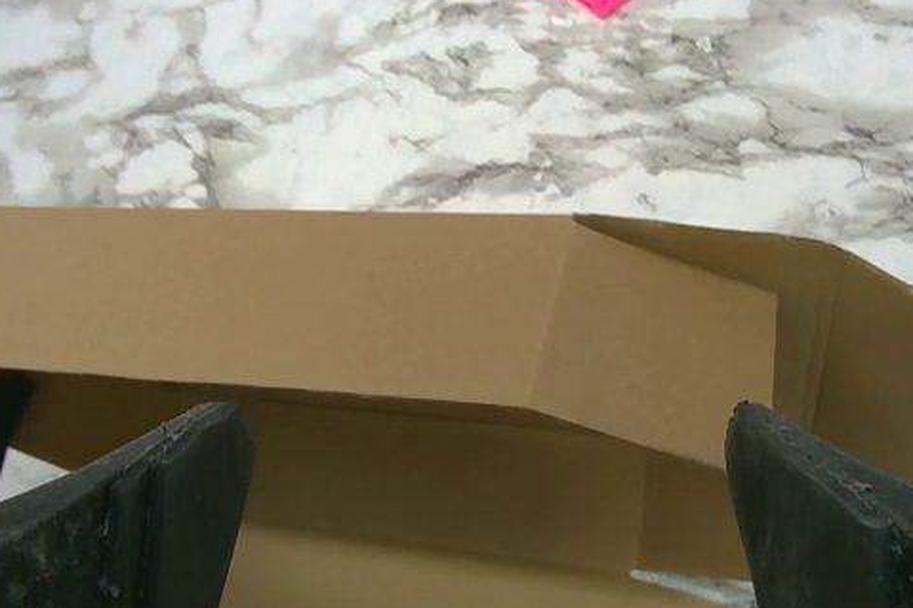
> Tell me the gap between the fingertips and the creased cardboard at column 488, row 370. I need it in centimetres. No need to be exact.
6 cm.
